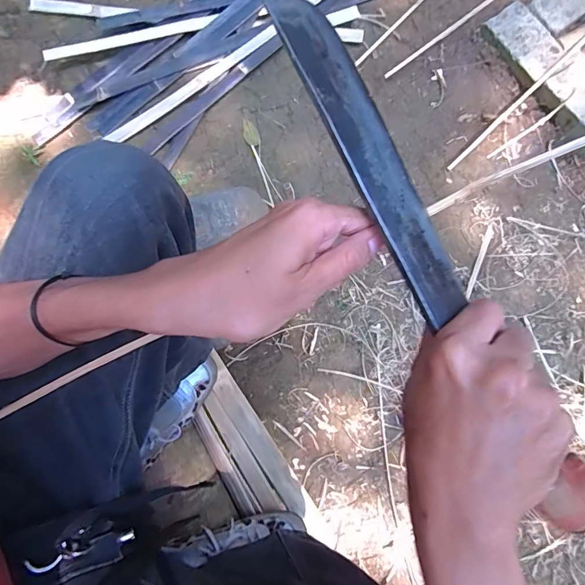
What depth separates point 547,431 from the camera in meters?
0.20

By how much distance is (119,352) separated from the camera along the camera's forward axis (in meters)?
0.28

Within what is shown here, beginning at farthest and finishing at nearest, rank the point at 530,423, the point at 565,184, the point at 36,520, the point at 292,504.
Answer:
the point at 565,184 → the point at 292,504 → the point at 36,520 → the point at 530,423

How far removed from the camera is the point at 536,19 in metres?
1.02

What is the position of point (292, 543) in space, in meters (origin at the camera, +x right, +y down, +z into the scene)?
(0.001, 0.306, 0.533)

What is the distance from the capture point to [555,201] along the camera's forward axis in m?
1.02

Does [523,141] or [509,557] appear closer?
[509,557]

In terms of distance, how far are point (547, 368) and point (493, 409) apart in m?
0.88

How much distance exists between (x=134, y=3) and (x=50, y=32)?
234 mm

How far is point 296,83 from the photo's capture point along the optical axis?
3.465ft

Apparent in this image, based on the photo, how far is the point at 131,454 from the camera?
0.41 m

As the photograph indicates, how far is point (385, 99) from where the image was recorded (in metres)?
1.06

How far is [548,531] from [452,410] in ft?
2.96

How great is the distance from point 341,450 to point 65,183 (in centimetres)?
77.5

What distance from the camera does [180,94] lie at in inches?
41.41

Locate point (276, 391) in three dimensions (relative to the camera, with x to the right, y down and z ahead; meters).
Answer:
(-0.032, 0.210, 0.921)

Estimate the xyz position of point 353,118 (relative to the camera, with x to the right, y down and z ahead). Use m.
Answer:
(0.033, -0.094, 0.226)

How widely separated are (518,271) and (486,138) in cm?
33.5

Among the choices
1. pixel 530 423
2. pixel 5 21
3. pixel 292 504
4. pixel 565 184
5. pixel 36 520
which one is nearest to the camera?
pixel 530 423

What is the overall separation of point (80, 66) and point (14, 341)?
110.5 centimetres

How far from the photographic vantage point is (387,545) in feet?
2.88

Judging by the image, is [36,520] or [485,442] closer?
[485,442]

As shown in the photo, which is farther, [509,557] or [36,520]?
[36,520]
